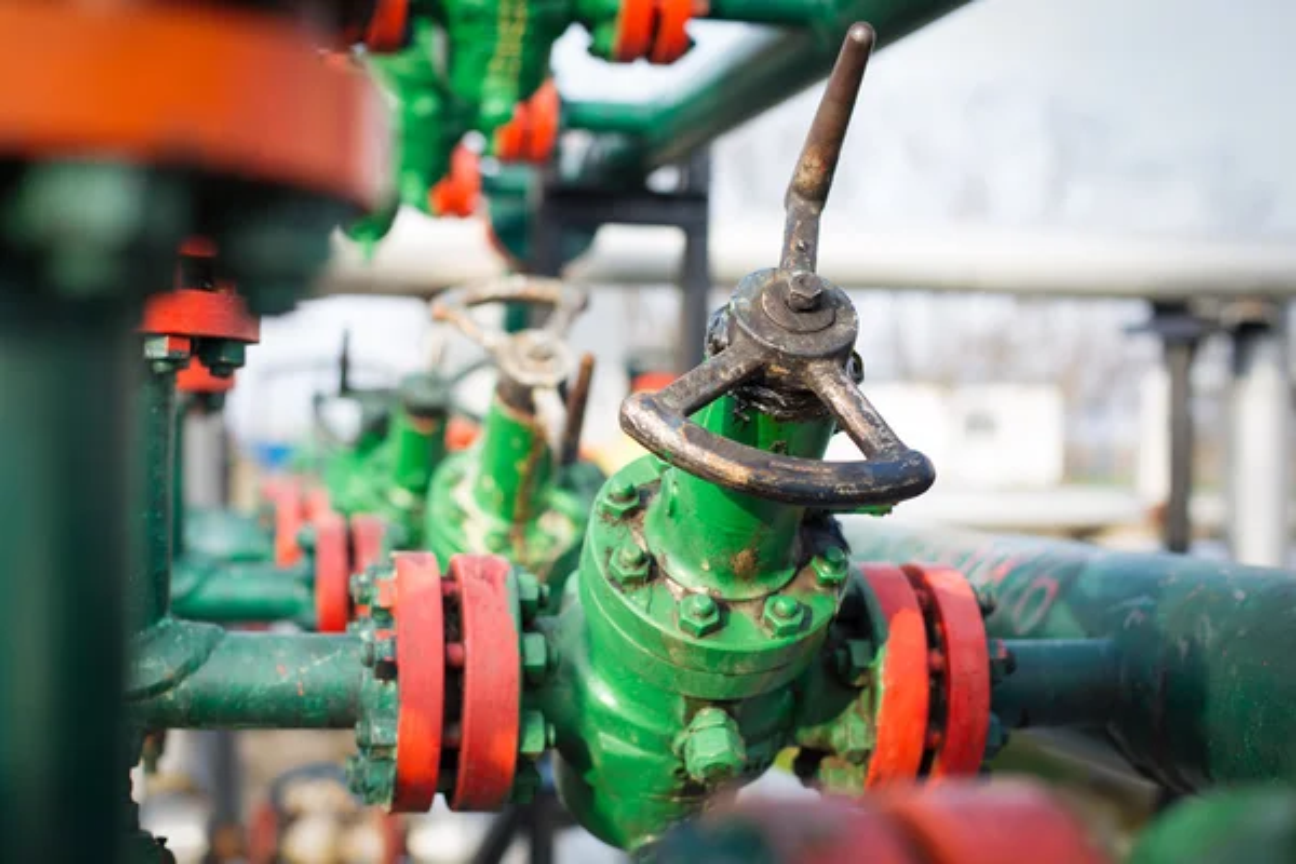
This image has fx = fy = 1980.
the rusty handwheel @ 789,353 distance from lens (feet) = 5.0
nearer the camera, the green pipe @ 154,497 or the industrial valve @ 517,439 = green pipe
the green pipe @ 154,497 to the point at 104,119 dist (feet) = 3.1
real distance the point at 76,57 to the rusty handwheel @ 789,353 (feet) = 2.3
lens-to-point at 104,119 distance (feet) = 3.1
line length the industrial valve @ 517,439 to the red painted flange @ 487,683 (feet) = 2.8
